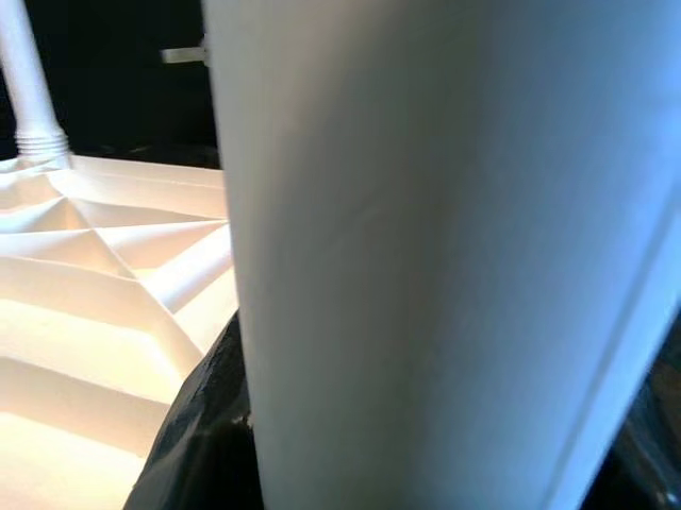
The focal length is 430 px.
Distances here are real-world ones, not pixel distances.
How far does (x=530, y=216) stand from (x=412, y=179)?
1.3 cm

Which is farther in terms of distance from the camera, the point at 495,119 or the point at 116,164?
the point at 116,164

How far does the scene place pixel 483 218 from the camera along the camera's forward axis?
4.5cm

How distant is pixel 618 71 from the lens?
4.0 centimetres

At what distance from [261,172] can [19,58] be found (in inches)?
20.08

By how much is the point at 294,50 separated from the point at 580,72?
28 mm

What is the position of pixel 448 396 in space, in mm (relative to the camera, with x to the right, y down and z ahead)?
(14, 18, 53)

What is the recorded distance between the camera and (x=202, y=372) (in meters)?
0.068

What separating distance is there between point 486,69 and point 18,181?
19.63 inches

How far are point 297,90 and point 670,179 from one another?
4.1 centimetres

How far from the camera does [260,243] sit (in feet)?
0.180

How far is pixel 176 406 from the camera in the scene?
65 mm

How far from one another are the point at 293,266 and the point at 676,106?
0.142 ft

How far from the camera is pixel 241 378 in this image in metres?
0.065

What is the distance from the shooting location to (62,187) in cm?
41.9

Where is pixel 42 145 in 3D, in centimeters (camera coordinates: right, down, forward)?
(-31.2, -11.2, 44.9)

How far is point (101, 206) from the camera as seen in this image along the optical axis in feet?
1.206

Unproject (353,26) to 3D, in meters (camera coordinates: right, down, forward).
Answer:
(0.001, -0.022, 0.042)

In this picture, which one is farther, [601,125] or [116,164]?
[116,164]

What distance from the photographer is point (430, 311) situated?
0.162 ft
